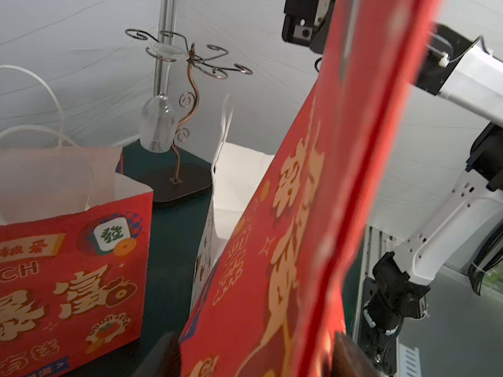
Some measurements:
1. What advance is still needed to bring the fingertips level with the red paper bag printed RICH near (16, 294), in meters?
about 0.162 m
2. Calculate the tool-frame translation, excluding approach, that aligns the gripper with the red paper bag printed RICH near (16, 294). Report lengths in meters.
left 0.243 m, then down 0.146 m
